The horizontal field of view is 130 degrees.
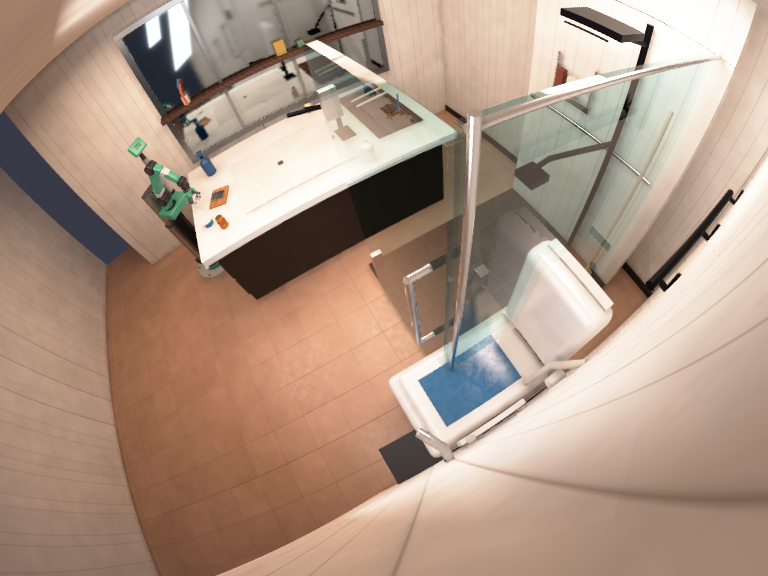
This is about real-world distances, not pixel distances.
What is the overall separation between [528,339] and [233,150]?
3.082 metres

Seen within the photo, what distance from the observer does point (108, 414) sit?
2.653 metres

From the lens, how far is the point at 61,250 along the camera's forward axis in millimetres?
2883

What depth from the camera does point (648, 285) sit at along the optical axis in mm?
1008

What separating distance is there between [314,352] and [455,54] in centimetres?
357.5

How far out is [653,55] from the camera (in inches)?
44.26

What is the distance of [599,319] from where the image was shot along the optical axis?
1.281 m

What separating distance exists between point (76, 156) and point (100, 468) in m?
3.024

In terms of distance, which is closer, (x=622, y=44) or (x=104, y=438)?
(x=622, y=44)

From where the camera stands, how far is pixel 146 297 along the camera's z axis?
3.407 m

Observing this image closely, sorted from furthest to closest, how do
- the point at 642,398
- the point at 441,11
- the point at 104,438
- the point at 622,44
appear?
the point at 441,11, the point at 104,438, the point at 622,44, the point at 642,398

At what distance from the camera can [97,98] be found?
1.917 meters

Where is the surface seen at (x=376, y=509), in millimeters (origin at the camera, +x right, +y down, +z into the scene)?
(-18, 530, 692)

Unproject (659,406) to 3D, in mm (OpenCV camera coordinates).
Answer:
(138, 59, 123)

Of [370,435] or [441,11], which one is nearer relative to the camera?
[370,435]

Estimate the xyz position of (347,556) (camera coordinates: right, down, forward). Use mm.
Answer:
(-34, 250, 246)

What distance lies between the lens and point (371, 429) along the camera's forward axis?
2.419 metres

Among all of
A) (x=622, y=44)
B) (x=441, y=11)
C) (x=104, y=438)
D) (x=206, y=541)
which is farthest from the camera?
(x=441, y=11)

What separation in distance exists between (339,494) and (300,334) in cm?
138.7

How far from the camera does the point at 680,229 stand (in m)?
1.874

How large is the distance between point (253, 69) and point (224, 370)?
280.3 centimetres

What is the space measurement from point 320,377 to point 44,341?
2.940m

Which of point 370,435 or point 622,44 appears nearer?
point 622,44
